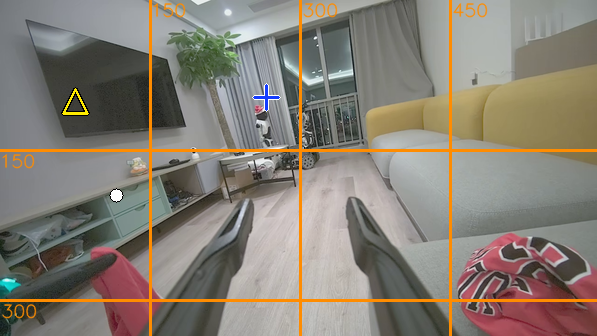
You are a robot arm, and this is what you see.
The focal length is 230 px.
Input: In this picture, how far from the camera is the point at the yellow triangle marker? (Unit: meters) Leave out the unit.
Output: 1.6
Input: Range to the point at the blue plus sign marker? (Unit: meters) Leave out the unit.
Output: 3.9
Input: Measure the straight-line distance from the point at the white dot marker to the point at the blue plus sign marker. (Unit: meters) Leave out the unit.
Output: 2.9
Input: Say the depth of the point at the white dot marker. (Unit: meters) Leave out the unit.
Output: 1.5
